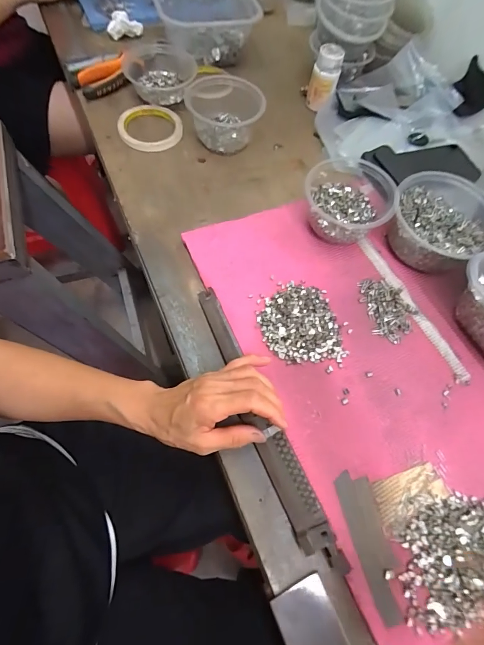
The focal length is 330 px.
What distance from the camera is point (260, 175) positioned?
0.515 metres

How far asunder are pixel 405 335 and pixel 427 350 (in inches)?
1.19

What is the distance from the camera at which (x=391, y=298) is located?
41.6 centimetres

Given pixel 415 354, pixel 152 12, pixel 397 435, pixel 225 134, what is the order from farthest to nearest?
pixel 152 12, pixel 225 134, pixel 415 354, pixel 397 435

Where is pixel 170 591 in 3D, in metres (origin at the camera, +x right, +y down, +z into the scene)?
(-0.101, 0.383, 0.466)

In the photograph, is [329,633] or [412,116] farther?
[412,116]

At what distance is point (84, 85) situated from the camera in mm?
543

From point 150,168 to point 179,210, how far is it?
0.089 meters

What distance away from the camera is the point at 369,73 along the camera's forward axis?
58.0 cm

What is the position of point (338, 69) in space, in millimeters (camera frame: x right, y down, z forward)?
(154, -402, 534)

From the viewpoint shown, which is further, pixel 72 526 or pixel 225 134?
pixel 225 134

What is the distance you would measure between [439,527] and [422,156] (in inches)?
20.87

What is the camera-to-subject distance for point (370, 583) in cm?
29.3

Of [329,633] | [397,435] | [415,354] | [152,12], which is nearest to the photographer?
[329,633]

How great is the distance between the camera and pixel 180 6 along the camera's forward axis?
67.8 centimetres

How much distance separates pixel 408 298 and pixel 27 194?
0.731 metres

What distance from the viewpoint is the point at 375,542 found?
12.06 inches

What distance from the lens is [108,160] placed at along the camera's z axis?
1.600ft

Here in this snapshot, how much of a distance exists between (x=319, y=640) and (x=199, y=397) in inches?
9.13

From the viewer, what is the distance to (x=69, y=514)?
37.0cm

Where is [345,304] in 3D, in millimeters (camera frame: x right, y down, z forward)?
(130, -22, 415)

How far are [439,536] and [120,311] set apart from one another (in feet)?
3.450

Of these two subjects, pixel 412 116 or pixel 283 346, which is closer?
pixel 283 346
